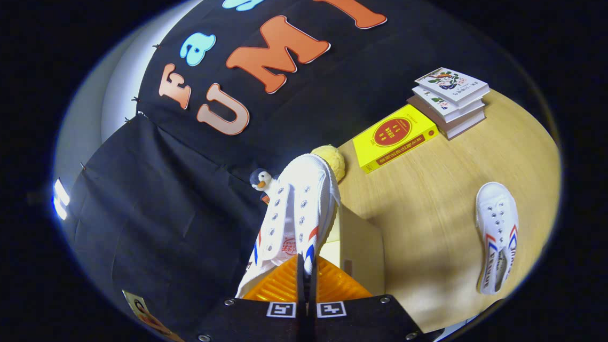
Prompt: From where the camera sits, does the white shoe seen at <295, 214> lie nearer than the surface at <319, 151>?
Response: yes

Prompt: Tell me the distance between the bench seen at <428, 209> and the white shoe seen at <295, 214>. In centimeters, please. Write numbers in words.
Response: thirty centimetres

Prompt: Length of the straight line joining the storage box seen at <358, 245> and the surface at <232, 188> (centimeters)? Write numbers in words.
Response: one hundred one centimetres

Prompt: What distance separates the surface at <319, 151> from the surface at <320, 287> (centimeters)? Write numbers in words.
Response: fifty-three centimetres

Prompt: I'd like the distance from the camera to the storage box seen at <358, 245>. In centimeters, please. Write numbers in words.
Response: twenty-four centimetres

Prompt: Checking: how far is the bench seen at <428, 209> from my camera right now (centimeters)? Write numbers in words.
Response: twenty-nine centimetres

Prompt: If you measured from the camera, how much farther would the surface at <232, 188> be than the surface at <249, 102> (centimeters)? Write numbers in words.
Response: thirty-four centimetres

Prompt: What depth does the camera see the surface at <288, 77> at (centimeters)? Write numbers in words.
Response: sixty-three centimetres

